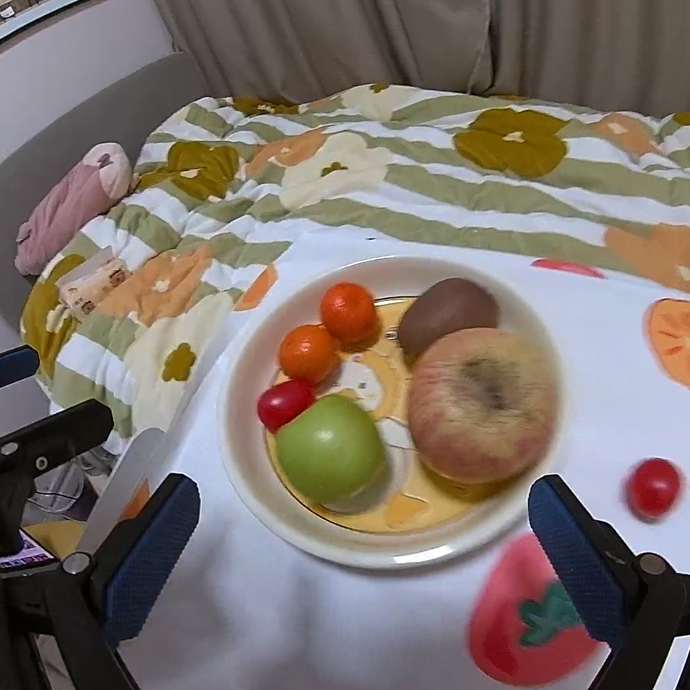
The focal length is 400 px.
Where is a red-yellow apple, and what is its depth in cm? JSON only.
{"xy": [481, 402], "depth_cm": 15.3}
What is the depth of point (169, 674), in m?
0.158
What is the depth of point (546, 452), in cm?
16.5
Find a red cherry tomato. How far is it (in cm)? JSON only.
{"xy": [285, 402], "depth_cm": 21.8}
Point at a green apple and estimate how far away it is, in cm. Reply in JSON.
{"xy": [330, 457], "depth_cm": 17.3}
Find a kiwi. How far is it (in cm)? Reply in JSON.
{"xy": [446, 316], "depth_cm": 21.7}
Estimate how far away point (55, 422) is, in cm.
12.9
